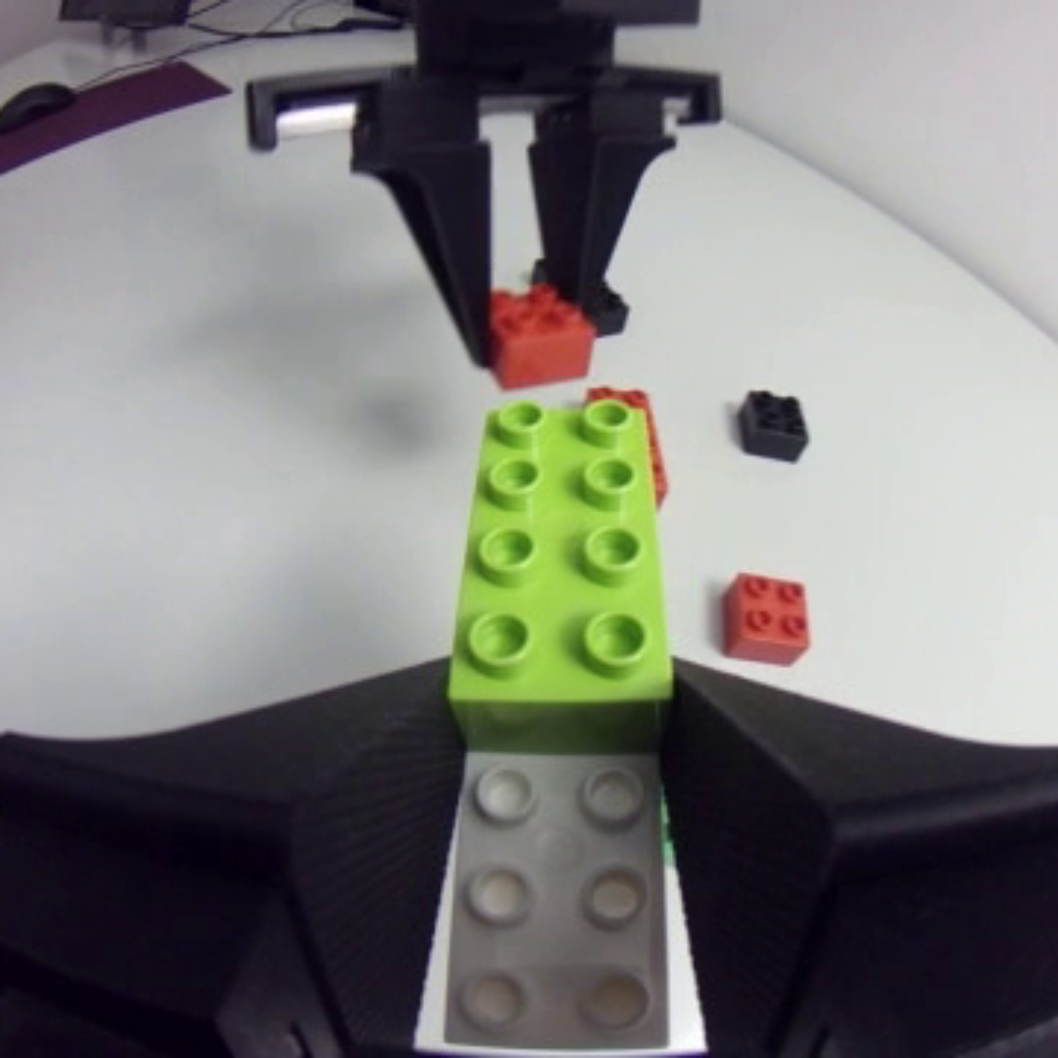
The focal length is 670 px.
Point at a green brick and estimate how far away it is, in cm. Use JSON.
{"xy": [559, 677], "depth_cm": 9.5}
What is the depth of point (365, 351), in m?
0.345
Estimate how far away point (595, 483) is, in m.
0.118
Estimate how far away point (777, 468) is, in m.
0.345
